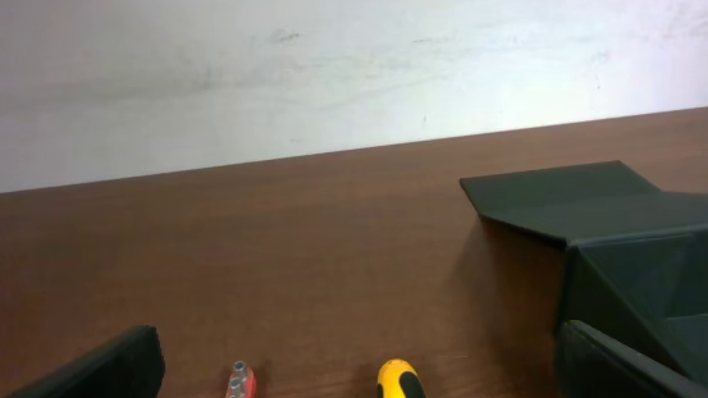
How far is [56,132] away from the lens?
59.9cm

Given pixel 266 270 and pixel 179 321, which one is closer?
pixel 179 321

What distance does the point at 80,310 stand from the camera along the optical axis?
1.249 ft

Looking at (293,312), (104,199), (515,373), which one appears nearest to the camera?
(515,373)

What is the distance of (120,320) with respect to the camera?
0.363 m

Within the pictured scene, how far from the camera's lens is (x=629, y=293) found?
0.281m

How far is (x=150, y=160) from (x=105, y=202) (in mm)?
94

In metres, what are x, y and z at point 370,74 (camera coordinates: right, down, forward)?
(0.024, -0.176, 0.589)

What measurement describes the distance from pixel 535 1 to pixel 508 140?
0.190 meters

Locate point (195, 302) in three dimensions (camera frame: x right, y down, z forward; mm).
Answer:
(-142, 93, 375)

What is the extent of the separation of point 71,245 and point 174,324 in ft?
0.740

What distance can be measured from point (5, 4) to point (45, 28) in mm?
46

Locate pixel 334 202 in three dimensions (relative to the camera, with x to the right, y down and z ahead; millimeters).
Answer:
(-23, 5, 508)

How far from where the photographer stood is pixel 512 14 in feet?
1.840

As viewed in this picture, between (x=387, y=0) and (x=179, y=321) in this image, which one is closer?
(x=179, y=321)

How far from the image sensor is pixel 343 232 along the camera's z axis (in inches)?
17.71

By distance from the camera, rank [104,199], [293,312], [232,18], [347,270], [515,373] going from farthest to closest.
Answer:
1. [104,199]
2. [232,18]
3. [347,270]
4. [293,312]
5. [515,373]

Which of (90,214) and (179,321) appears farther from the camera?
(90,214)

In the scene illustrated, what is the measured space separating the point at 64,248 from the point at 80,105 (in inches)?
8.72

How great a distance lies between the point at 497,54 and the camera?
58.7cm

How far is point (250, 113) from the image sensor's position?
60.5 cm

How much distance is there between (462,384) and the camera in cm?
27.5

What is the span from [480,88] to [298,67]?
26.7 centimetres
